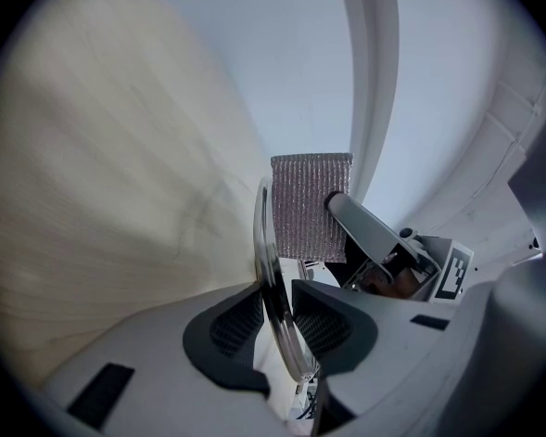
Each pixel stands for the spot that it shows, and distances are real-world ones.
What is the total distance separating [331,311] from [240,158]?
34.4 cm

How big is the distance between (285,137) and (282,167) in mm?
759

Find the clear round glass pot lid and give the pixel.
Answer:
[262, 224]

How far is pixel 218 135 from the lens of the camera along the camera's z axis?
22.5 cm

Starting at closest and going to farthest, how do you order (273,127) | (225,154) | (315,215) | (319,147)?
(315,215)
(225,154)
(273,127)
(319,147)

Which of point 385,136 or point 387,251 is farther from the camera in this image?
point 385,136

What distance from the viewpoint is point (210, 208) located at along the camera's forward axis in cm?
16.1

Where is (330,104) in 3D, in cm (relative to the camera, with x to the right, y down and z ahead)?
(31.0, -62.9, 59.7)

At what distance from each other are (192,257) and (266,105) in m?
0.770

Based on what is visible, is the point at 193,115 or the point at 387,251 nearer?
the point at 387,251

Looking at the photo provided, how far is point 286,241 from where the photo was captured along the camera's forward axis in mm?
152

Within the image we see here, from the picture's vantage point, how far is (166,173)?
0.104 meters

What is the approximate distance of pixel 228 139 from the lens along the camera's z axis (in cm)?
27.0

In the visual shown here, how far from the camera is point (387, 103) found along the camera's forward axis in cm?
47.7

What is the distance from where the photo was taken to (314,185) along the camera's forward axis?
0.455 ft

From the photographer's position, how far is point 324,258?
149 mm

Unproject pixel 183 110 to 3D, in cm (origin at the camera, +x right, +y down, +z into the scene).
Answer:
(-11.7, -13.5, 13.4)

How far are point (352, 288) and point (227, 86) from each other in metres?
0.622
